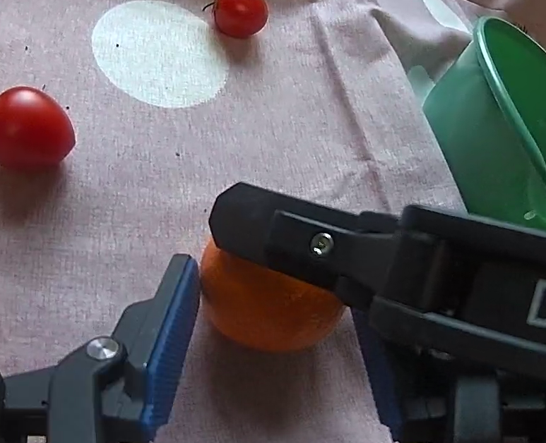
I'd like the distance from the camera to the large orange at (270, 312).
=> 111 millimetres, roughly.
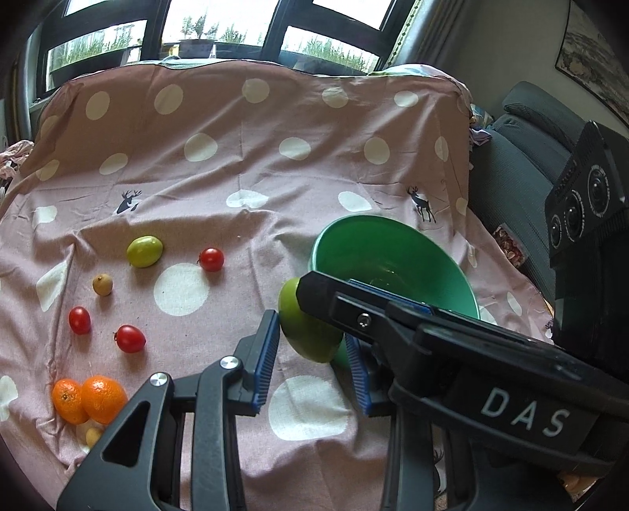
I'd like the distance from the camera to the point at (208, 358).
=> 200 millimetres, roughly.
